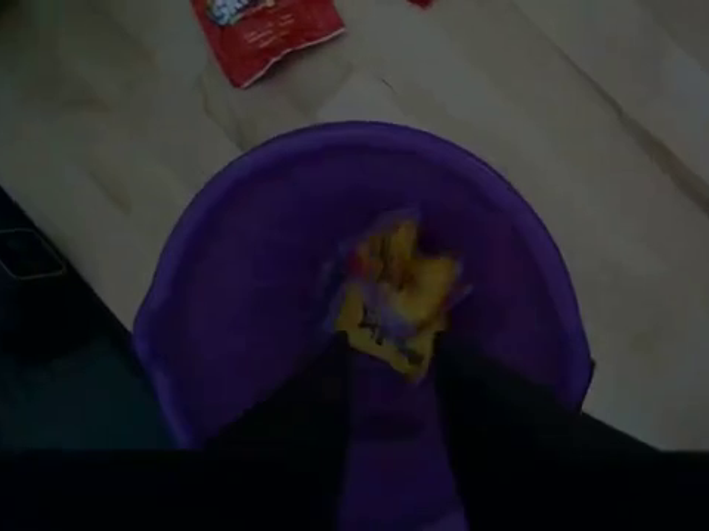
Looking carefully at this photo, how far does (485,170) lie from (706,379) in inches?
8.90

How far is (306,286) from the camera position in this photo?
230mm

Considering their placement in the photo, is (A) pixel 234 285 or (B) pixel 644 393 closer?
(A) pixel 234 285

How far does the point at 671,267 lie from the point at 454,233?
174 mm

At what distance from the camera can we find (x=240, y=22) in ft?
0.987

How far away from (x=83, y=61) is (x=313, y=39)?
0.166 meters

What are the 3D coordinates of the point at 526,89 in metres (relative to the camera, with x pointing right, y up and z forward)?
(0.104, 0.106, 0.290)

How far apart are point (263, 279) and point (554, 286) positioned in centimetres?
12.1

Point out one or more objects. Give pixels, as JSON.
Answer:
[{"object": "yellow candy packet", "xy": [389, 295]}, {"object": "crumpled yellow packet", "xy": [381, 342]}]

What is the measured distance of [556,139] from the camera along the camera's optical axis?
289mm

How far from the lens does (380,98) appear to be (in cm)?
30.3

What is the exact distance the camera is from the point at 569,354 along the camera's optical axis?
16.5cm

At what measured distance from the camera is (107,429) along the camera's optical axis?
336mm

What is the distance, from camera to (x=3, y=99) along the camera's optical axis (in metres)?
0.342

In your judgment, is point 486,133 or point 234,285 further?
point 486,133

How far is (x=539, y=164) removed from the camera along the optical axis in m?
0.292

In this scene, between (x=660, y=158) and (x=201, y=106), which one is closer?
(x=660, y=158)

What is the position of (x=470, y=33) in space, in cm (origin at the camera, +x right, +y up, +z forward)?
(7.0, 14.2, 29.2)
